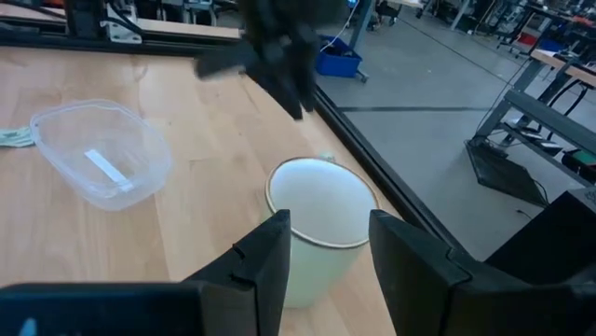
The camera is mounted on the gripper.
Comparing closeness to the camera, which of these claims is accurate: the mug is nearer or the white packet at x=105, y=167 is nearer?
1: the white packet is nearer
2: the mug is nearer
2
If the image were wrongly displayed as its mirror image, which way would one look from the mug to find the white packet at x=105, y=167, right or left?
1: left
2: right
2
Does the white packet at x=105, y=167 fall short of being as far from the camera as the mug?
1: yes
2: no
2
Suppose the picture is spun 180°: on which side of the mug does the white packet at x=105, y=167 land, left or right?
1: left
2: right
2
